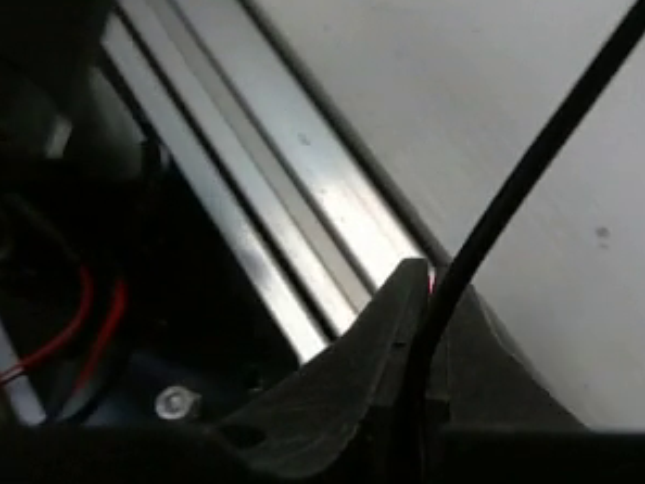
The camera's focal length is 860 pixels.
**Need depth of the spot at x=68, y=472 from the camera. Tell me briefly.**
Along the camera's viewing axis, the spot at x=68, y=472 is 35 millimetres out.

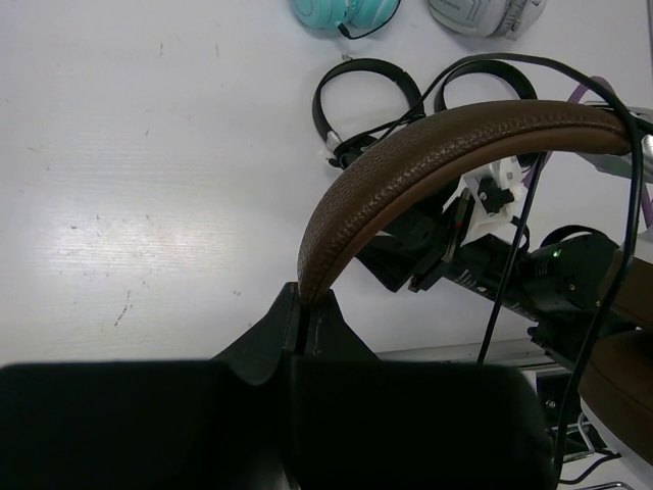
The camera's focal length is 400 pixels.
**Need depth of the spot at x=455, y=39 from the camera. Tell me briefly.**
Along the camera's viewing axis, the spot at x=455, y=39 is 580 millimetres out.

